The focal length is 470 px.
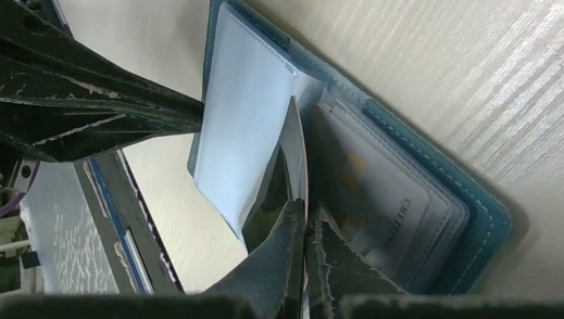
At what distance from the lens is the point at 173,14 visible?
0.258 meters

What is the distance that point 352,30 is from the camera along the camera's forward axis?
150 mm

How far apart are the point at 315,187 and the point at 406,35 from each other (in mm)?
59

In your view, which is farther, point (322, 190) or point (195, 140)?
point (195, 140)

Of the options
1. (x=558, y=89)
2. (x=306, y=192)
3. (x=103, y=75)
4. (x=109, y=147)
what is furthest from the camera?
(x=109, y=147)

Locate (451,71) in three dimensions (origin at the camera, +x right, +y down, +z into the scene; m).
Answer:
(0.045, -0.024, 0.122)

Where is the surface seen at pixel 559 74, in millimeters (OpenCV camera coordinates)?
(62, -19, 100)

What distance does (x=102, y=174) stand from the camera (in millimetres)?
419

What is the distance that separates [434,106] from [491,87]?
0.71 inches

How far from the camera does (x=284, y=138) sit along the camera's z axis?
172mm

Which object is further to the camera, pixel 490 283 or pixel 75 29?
pixel 75 29

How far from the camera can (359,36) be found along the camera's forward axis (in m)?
0.148

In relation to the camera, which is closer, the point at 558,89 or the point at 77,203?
the point at 558,89

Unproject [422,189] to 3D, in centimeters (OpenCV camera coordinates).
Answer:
(3.8, 0.8, 12.5)

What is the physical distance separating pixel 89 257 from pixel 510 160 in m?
0.472

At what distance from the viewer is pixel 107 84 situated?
0.205 metres

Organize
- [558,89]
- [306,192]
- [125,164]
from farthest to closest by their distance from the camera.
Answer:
[125,164] → [306,192] → [558,89]

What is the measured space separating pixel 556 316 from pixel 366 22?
0.125 meters

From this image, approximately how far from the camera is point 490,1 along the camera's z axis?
0.110 meters

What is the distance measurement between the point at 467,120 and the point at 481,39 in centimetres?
2.1

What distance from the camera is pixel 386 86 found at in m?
0.142

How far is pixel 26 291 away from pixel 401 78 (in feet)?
2.973

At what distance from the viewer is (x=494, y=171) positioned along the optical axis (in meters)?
0.116
